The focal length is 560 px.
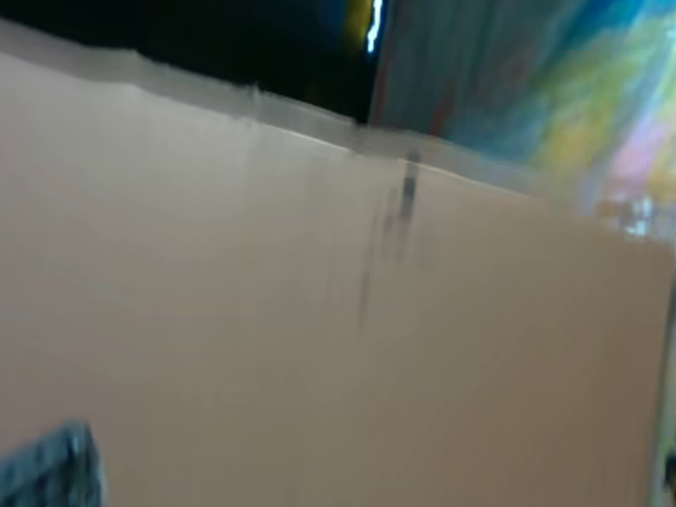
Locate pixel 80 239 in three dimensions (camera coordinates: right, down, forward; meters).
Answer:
(-0.253, -0.014, 0.569)

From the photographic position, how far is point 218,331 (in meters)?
0.62

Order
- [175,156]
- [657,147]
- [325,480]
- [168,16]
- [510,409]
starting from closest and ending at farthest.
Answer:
1. [175,156]
2. [325,480]
3. [510,409]
4. [657,147]
5. [168,16]

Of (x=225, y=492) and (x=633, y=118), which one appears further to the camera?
(x=633, y=118)

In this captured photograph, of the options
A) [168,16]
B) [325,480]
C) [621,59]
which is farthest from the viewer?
[168,16]

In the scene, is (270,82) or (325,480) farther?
(270,82)

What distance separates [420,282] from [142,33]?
1247 mm

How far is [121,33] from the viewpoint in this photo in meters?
1.54

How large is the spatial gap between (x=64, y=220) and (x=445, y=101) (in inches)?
53.72

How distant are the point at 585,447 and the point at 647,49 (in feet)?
2.90

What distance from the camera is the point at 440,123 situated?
5.755 feet

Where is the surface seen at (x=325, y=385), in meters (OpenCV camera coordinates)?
(-0.013, 0.157, 0.673)

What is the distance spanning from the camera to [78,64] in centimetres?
55.5

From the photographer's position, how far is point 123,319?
588 millimetres

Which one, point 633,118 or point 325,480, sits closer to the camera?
point 325,480

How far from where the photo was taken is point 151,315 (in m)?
0.60

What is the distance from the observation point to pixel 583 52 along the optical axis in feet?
4.32

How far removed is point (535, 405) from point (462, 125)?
110.6 cm

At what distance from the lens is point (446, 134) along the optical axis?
5.769 ft

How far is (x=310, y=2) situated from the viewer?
1.71 m

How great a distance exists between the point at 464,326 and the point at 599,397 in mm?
280

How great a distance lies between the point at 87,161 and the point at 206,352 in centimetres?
22.9

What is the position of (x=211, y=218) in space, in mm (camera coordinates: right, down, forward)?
(-134, -37, 613)
